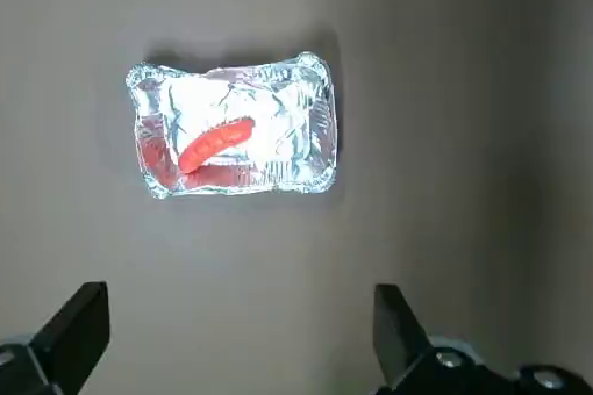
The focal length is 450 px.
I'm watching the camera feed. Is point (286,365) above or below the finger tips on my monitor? Below.
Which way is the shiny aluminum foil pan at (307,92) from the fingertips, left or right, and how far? 0.05 metres right.
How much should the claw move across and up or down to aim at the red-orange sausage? 0.06 metres left, then 0.00 metres up.
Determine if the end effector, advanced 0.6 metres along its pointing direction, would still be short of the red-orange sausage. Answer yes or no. No.
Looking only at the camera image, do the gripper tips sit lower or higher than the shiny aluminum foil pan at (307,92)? Lower.
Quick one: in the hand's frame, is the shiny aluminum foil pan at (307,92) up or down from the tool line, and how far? 0.06 metres up.
